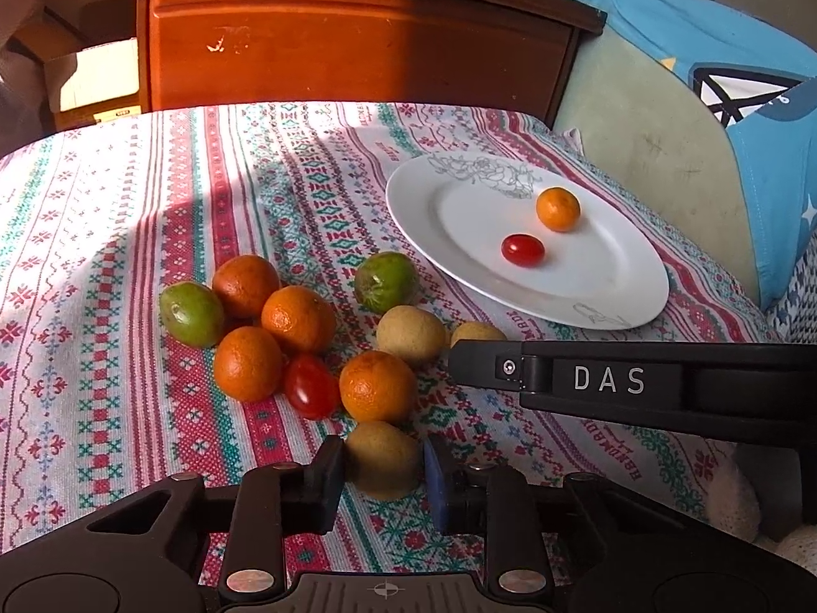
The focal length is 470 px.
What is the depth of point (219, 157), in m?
0.32
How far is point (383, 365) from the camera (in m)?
0.17
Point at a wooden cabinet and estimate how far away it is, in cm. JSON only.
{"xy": [349, 41], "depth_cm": 36.5}
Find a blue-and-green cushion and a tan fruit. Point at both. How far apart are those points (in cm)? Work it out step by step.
Blue-and-green cushion: at (697, 110), depth ≈ 31.0 cm
Tan fruit: at (383, 467), depth ≈ 14.4 cm
Difference across the image ≈ 36.7 cm
Depth difference = 31.0 - 14.4 = 16.6 cm
Distance = √(difference across the image² + depth difference²) = √(36.7² + 16.6²) = 40.3 cm
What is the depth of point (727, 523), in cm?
16.1
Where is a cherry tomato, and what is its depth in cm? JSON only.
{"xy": [523, 250], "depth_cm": 26.2}
